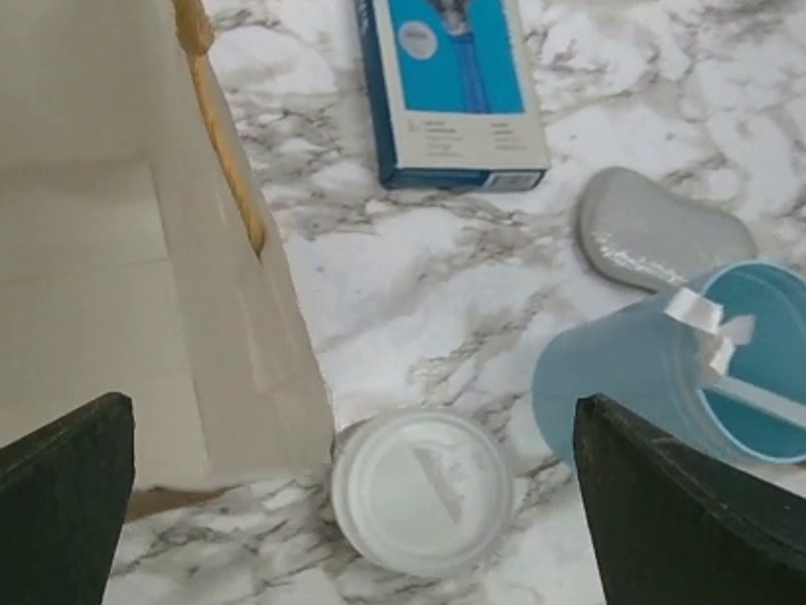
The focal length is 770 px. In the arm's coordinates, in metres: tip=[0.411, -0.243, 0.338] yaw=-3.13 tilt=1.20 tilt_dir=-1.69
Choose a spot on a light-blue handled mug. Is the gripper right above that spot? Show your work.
Light-blue handled mug: pixel (633, 355)
Going straight down, the gripper lands at: (296, 445)
Gap right in the picture ≈ 0.219 m
Gap up in the picture ≈ 0.077 m
Picture right, in the arm's axes = (cos(yaw), sin(yaw)) = (cos(-3.13), sin(-3.13)) = (-1.000, -0.012)
Picture up, in the arm's axes = (-sin(yaw), cos(yaw)) = (0.012, -1.000)
Move = gap right × picture right + gap up × picture up = 0.219 × (-1.000, -0.012) + 0.077 × (0.012, -1.000) = (-0.218, -0.080) m
Target = tip + move = (0.411, -0.243) + (-0.218, -0.080) = (0.193, -0.323) m
Length of the move = √((-0.218)² + (-0.080)²) = 0.232 m
Lined up (within 0.02 m)? 0.232 ≥ 0.02, so no
